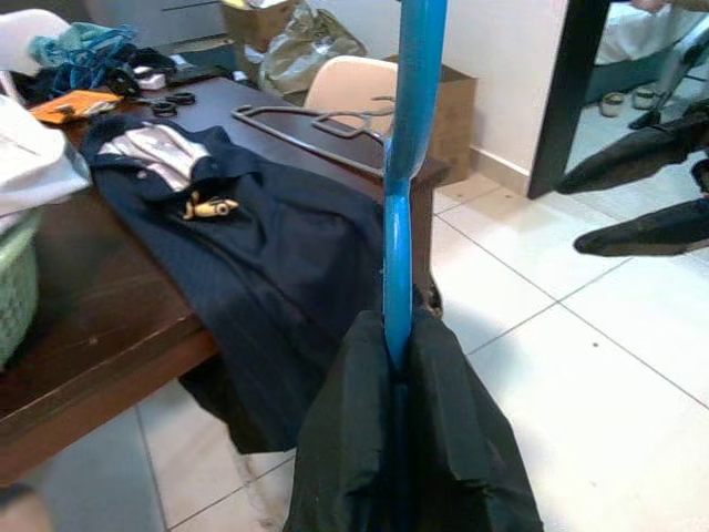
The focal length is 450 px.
**Which is nearer to the camera, would you say: pixel (149, 153) or pixel (117, 95)?**
Pixel (149, 153)

**What's the camera's distance to pixel (299, 220)? Report lengths in m.**
0.411 m

**Distance of pixel (324, 303) from camera < 0.2 m?**
No

